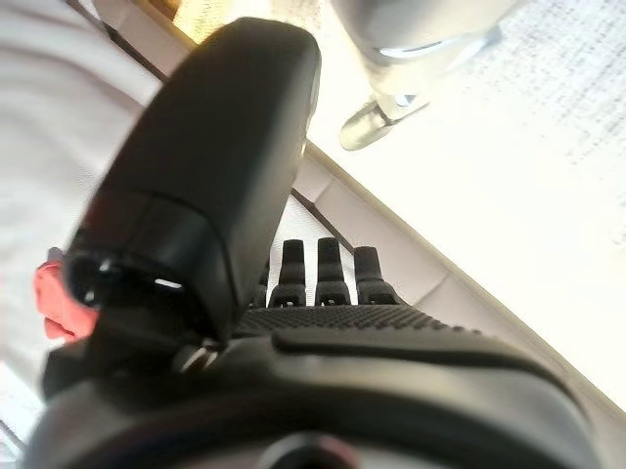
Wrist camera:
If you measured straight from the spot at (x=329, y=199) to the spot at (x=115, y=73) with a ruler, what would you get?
Measured point to point, the spot at (x=329, y=199) and the spot at (x=115, y=73) are 37.3 centimeters apart.
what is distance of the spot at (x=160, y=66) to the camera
The spot at (x=160, y=66) has a depth from the camera of 47.2 centimeters.
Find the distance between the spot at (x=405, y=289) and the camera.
The spot at (x=405, y=289) sits 51.1 centimeters from the camera.
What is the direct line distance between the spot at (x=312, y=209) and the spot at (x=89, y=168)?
The segment joining the spot at (x=312, y=209) and the spot at (x=89, y=168) has a length of 32.9 centimeters.
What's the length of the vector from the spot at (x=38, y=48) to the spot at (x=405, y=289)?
In the real scene, the spot at (x=38, y=48) and the spot at (x=405, y=289) are separated by 69.0 centimeters, point to point.
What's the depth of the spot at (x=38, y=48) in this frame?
Along the camera's viewing axis, the spot at (x=38, y=48) is 43.5 centimeters out.
